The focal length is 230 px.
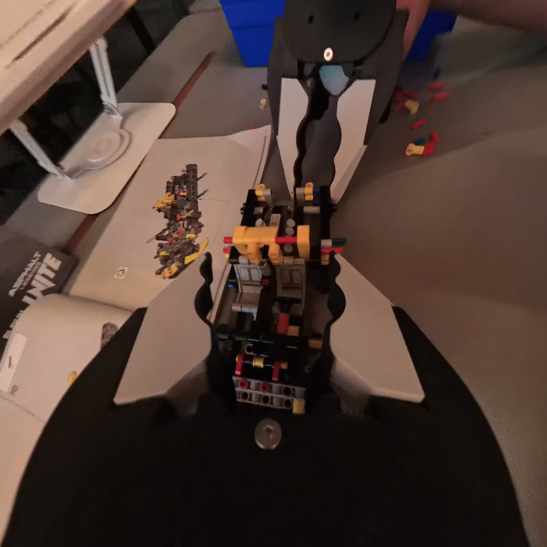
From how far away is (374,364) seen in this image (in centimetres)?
6.8

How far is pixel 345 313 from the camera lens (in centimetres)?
8.7

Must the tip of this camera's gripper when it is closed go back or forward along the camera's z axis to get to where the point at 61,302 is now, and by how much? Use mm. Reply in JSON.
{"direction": "forward", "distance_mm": 82}

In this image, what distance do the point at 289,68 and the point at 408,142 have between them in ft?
0.494

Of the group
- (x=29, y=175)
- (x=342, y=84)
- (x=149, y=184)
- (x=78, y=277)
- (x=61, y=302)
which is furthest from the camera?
(x=29, y=175)

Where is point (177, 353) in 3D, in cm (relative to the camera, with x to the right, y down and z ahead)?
(-3.0, 2.5, 7.1)

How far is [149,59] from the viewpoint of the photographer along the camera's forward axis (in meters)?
0.473

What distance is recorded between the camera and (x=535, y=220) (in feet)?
0.613

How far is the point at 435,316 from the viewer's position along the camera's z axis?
17.6 cm

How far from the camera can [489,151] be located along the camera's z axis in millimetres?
220

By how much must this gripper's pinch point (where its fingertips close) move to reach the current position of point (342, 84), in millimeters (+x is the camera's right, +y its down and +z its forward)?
(56, -139, 34)

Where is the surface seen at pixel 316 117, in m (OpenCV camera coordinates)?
(0.038, -0.139, 0.205)

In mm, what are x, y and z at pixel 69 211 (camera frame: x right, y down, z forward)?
(-297, -90, 333)

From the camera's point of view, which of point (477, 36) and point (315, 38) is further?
point (477, 36)

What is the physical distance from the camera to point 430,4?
0.206 meters

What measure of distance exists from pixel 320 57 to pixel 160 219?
227 millimetres

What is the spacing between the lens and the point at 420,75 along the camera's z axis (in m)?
0.280

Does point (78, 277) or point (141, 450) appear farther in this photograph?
point (78, 277)

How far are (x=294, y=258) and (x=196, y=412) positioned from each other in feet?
0.405

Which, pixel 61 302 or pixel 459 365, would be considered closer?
pixel 459 365

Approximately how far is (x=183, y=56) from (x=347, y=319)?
1.973 ft

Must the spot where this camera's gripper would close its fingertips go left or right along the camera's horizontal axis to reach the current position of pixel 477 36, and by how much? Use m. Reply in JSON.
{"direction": "right", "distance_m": 0.252}

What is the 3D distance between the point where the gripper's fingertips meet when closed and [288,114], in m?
0.127

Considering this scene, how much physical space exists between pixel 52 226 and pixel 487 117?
1.808 feet

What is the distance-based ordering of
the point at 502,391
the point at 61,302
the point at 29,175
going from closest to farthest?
the point at 502,391 → the point at 61,302 → the point at 29,175

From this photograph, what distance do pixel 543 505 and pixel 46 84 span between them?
504 millimetres

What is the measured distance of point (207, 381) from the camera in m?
0.071
